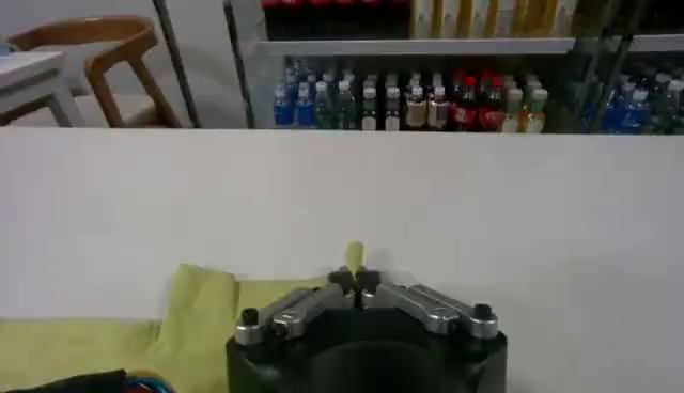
| estimated depth of point (x=393, y=121) | 113.3 cm. |
| Distance (point (x=58, y=300), point (x=210, y=252)) | 9.3 cm. |
| distance from camera to point (x=145, y=219) | 28.1 cm. |
| range point (x=382, y=230) to point (x=393, y=121) | 93.1 cm. |
| which nearer point (x=67, y=193) or point (x=382, y=230) | Point (x=382, y=230). |
| depth to point (x=248, y=119) | 110.3 cm. |
